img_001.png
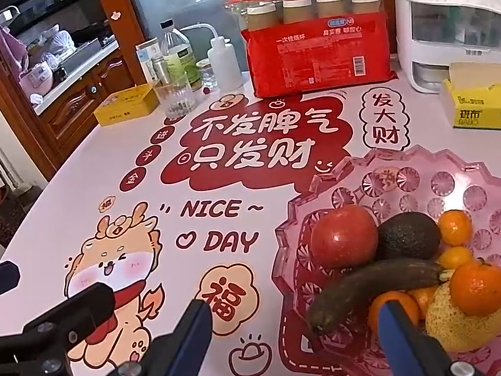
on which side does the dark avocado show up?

Right

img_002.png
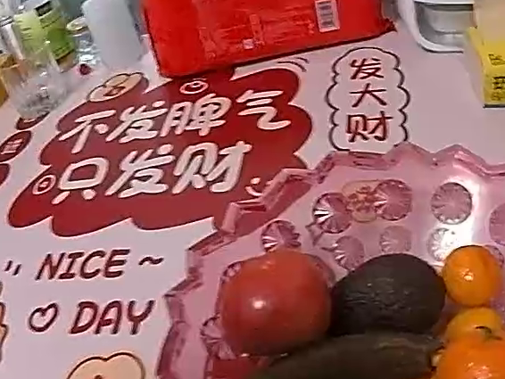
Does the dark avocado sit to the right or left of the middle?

Right

